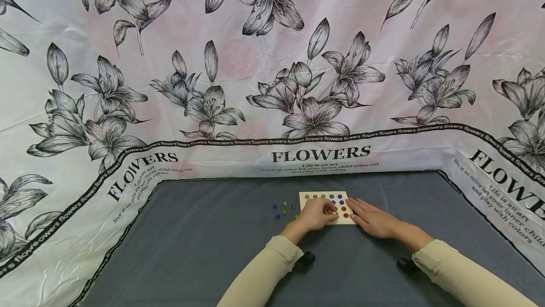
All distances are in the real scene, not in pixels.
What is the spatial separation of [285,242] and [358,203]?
0.30 metres

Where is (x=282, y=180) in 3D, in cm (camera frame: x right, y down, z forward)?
(5.3, 10.6, 75.5)

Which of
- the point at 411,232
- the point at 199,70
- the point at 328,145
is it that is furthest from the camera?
the point at 328,145

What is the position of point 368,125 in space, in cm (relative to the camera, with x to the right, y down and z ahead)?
(28.6, -8.9, 58.6)

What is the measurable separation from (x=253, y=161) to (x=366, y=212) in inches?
14.21

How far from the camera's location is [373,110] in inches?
22.18

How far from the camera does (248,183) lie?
753mm

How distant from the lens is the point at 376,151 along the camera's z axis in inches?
25.33

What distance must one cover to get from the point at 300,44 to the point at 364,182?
0.52 m

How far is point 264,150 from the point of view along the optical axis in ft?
2.11

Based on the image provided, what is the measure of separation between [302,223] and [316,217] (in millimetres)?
43

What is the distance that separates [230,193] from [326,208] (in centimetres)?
32.5

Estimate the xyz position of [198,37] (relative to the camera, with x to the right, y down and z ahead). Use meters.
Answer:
(-0.162, -0.297, 0.477)

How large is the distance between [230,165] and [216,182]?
12.5cm

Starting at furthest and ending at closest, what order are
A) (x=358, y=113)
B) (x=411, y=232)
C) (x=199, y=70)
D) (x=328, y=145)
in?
(x=328, y=145), (x=358, y=113), (x=199, y=70), (x=411, y=232)

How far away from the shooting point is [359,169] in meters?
0.69

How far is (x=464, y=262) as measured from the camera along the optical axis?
14.33 inches

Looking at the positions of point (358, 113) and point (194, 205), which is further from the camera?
point (194, 205)

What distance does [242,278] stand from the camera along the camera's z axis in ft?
1.28

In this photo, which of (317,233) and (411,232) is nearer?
(411,232)

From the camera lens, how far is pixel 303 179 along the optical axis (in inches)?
29.32

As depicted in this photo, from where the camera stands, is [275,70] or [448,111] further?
[448,111]

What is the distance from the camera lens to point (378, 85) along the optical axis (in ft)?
1.72
